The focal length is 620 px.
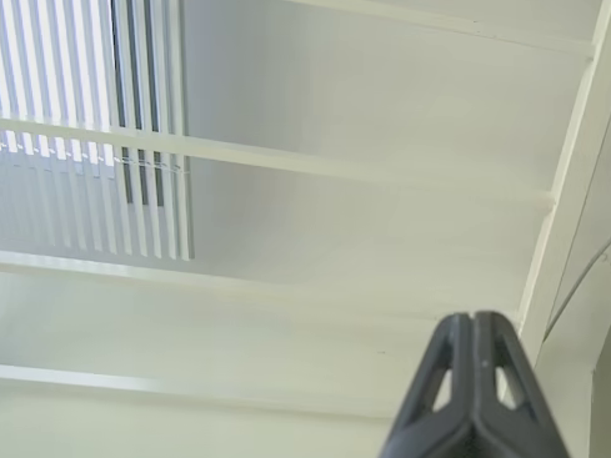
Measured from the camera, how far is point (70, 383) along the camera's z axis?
0.994 meters

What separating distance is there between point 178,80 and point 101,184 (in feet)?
0.827

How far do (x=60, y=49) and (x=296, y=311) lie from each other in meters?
0.493

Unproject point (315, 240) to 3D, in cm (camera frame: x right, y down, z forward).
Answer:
(2.0, 2.1, 107.2)

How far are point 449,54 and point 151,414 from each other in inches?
28.37

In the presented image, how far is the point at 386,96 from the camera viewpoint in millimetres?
977

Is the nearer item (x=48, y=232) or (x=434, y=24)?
(x=434, y=24)

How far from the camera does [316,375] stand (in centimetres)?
99.9

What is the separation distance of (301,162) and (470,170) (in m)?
0.353

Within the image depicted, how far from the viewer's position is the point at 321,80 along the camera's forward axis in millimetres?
985

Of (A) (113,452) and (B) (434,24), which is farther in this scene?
(A) (113,452)

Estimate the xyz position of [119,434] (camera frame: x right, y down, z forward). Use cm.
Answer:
(-27.7, 31.6, 98.8)

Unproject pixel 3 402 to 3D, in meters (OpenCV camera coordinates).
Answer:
(-0.446, 0.266, 1.017)

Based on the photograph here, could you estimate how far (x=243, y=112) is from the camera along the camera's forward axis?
1026mm

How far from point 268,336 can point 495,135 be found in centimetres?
49.7

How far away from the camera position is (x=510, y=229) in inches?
39.90

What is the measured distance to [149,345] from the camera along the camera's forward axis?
1030mm

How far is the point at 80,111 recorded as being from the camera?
942mm

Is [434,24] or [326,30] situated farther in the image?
[326,30]

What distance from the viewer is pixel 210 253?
3.626 feet

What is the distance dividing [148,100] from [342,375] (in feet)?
1.636
